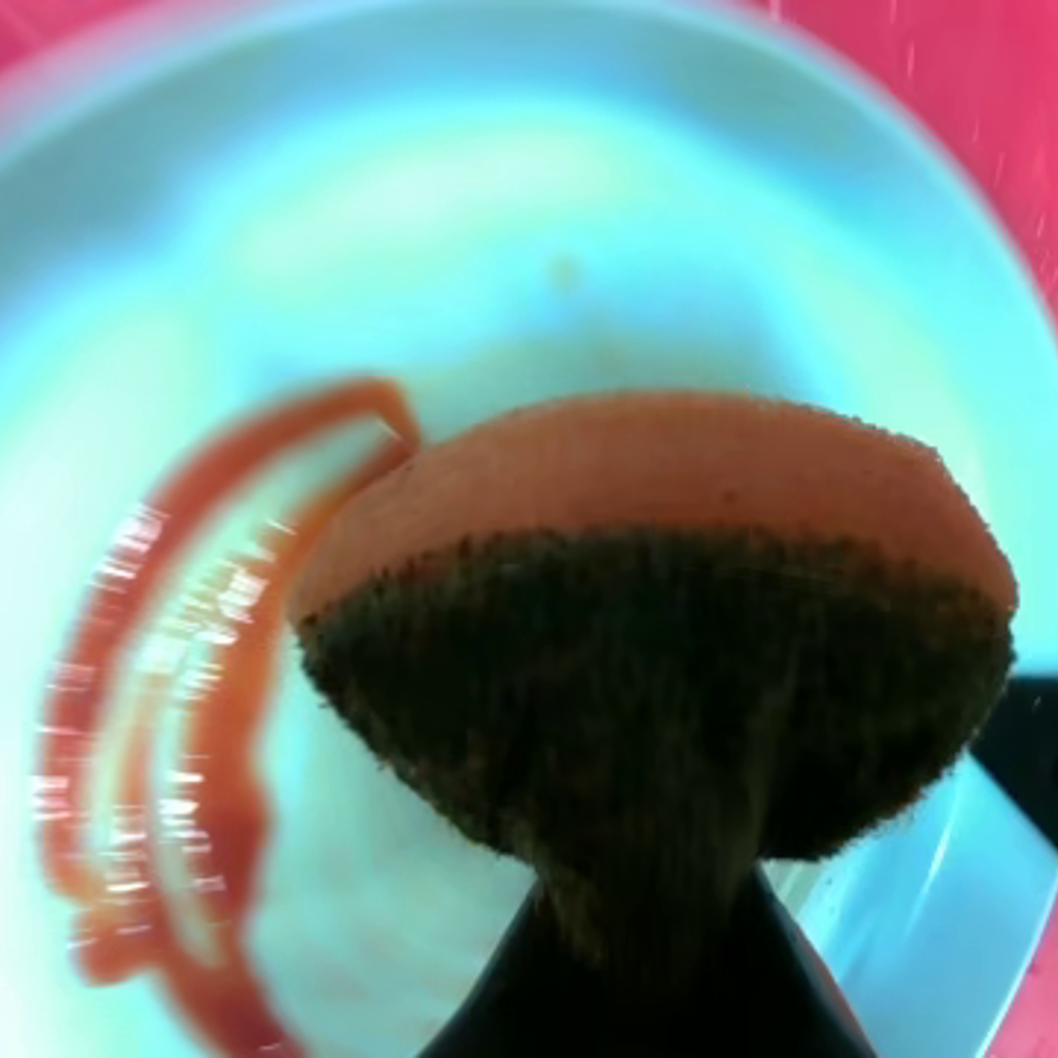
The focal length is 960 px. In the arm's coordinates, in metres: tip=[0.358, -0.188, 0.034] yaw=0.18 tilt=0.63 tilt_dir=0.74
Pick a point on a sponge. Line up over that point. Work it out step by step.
Sponge: at (656, 630)
Where the gripper would land: (494, 745)
Error right in the image ≈ -0.009 m (as if seen from straight overhead; perspective puts the point's pixel right of the landing spot)
Error up in the image ≈ 0.029 m
Image right, in the arm's axes = (cos(yaw), sin(yaw)) = (cos(0.18), sin(0.18)) = (0.984, 0.179)
Image up, in the arm's axes = (-sin(yaw), cos(yaw)) = (-0.179, 0.984)
Move = error right * image right + error up * image up = -0.009 * (0.984, 0.179) + 0.029 * (-0.179, 0.984) = (-0.014, 0.027) m
Goal = tip + move = (0.358, -0.188) + (-0.014, 0.027) = (0.344, -0.161) m
Distance to move = sqrt((-0.014)^2 + 0.027^2) = 0.030 m
Lined up to begin with (within 0.02 m)? 0.030 >= 0.02, so no
